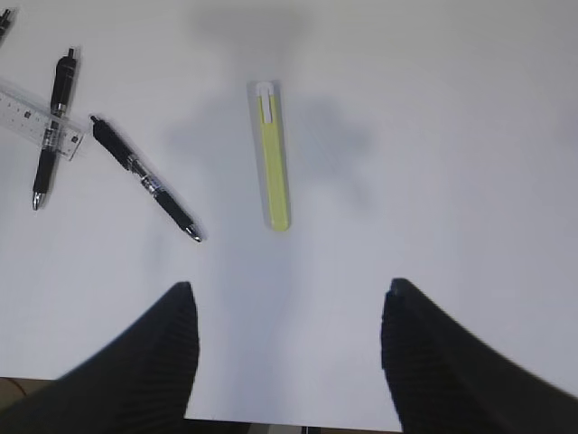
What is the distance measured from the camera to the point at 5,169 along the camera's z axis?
1.331 feet

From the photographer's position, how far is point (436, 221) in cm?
36.9

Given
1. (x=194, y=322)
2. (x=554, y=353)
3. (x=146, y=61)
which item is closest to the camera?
(x=194, y=322)

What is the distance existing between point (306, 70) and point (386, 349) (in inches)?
12.26

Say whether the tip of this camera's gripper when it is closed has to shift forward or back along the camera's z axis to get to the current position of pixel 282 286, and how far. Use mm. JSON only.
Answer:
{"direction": "forward", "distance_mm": 256}

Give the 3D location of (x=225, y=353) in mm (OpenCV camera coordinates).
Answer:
(-55, 131, 377)

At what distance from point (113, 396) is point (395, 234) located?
0.32 metres

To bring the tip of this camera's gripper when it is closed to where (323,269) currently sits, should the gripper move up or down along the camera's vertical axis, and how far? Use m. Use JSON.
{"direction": "down", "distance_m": 0.034}

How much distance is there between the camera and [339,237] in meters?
0.38

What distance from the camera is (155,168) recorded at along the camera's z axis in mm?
393

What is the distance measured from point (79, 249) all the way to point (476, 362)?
1.265ft

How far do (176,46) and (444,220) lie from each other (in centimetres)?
27.8

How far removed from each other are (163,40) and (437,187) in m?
0.27

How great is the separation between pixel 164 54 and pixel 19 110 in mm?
139

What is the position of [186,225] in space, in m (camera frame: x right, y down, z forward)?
(-0.089, 0.022, 0.378)

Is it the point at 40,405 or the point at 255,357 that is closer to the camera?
the point at 40,405

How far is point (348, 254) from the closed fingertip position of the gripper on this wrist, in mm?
258

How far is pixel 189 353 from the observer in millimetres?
109

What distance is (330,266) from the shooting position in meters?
0.37

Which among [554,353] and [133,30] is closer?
[554,353]

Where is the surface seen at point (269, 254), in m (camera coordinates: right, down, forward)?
(-0.018, 0.047, 0.379)

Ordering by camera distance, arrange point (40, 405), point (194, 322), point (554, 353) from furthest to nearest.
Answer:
point (554, 353), point (194, 322), point (40, 405)

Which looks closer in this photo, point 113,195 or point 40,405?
point 40,405

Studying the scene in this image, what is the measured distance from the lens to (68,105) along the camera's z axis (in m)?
0.40

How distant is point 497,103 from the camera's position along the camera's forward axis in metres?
0.37

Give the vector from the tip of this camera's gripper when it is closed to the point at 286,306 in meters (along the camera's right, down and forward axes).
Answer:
(-0.002, 0.065, 0.254)

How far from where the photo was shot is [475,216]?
36.6cm
